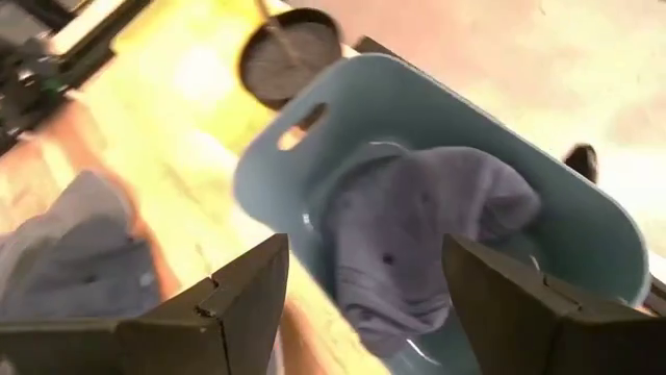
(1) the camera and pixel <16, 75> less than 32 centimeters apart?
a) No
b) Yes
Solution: a
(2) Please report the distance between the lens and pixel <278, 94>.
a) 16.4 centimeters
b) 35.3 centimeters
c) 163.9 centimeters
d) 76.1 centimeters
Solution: b
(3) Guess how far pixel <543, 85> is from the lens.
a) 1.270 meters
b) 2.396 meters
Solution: a
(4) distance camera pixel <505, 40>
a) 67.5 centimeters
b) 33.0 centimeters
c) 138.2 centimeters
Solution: c
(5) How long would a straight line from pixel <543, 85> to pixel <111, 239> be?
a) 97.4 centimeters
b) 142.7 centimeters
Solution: b
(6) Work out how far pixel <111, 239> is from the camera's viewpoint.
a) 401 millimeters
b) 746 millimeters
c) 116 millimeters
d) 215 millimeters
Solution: a
